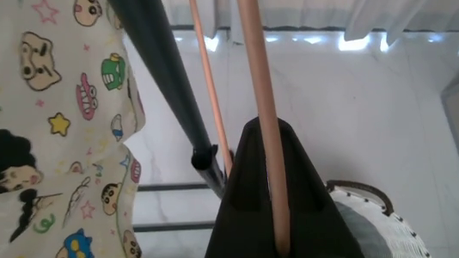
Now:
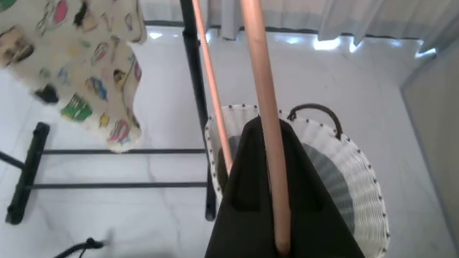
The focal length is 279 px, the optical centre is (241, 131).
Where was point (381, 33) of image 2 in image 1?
[420, 27]
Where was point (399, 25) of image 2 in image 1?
[443, 17]
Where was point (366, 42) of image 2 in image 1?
[401, 38]
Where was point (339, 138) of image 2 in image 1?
[388, 214]
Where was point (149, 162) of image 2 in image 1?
[160, 199]
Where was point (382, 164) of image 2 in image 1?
[420, 190]
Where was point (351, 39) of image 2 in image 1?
[383, 35]
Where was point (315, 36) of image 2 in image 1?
[341, 34]
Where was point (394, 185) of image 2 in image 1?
[433, 215]
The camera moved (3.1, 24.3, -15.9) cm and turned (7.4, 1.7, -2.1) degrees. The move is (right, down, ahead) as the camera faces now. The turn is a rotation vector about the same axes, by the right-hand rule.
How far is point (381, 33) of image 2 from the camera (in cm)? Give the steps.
Same point in image 1: (420, 27)
Lens distortion: small
With the camera's turn undone = (420, 27) rotated by (-7.4, -1.7, 2.1) degrees = (405, 74)
Parallax in y = 74 - 33 = 41 px
Pixels from centre = 74 - 131 = -57 px
Depth = (focal length * move down - pixels from centre * move ahead) / parallax = (279 * 24.3 - (-57) * (-15.9)) / 41 = (6779.7 - 906.3) / 41 = 5873.4 / 41 = 143.3 cm
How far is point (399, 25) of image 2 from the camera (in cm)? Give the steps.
Same point in image 1: (443, 17)
Lens distortion: too large to triangulate
Estimated depth: about 141.1 cm
